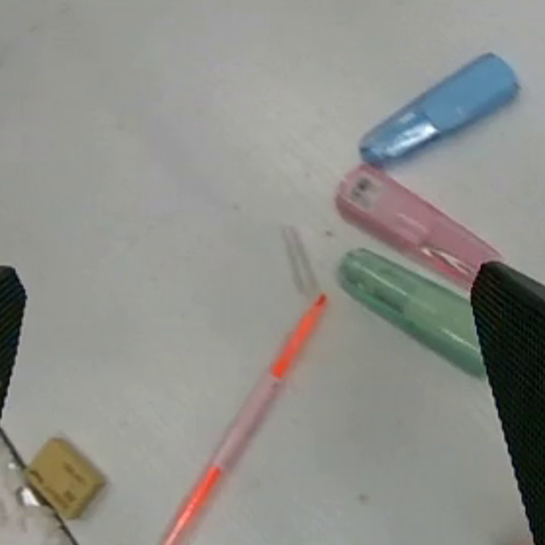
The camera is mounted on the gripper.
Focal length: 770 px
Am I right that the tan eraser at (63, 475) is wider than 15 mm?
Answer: yep
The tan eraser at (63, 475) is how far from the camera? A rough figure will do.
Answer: 359 mm
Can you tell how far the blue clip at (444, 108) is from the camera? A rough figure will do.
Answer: 380 mm
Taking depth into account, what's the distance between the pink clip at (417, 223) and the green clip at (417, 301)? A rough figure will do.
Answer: 37 mm
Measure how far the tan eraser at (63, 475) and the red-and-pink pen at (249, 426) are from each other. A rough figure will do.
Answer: 90 mm
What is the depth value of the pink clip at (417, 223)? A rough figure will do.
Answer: 363 mm
